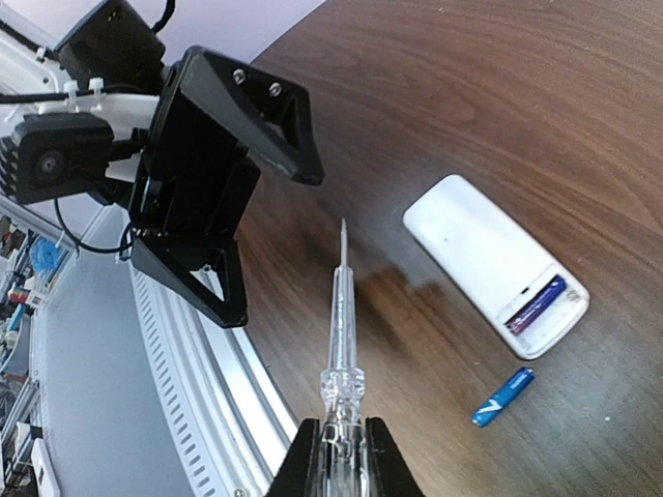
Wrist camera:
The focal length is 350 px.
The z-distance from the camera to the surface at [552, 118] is 23 centimeters.
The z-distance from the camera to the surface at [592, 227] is 19 centimeters.
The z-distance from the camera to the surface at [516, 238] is 20 centimeters.
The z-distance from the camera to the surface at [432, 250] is 22 centimeters.
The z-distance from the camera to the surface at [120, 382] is 34 centimeters.
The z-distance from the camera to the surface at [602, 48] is 23 centimeters.
